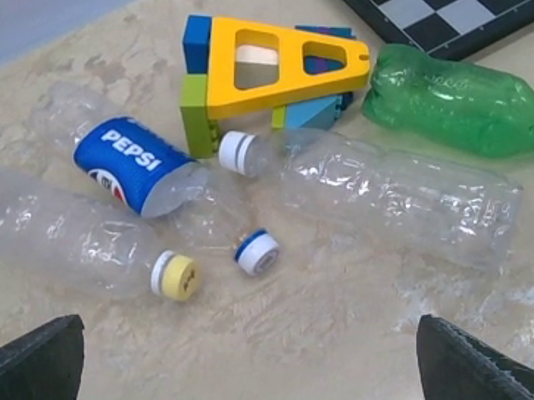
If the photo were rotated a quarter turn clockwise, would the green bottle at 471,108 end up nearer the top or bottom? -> bottom
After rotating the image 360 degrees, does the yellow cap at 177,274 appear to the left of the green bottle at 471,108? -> yes
